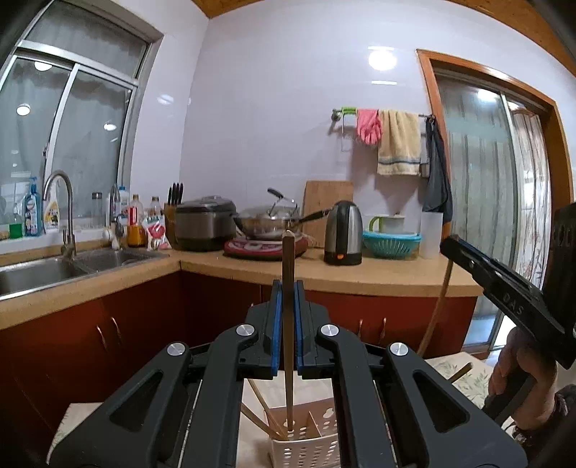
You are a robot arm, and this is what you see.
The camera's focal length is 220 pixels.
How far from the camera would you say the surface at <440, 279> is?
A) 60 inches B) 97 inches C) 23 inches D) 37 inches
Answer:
C
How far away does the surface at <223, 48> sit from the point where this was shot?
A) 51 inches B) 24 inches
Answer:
A
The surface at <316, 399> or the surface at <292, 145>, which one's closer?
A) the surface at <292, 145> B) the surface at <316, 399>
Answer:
B
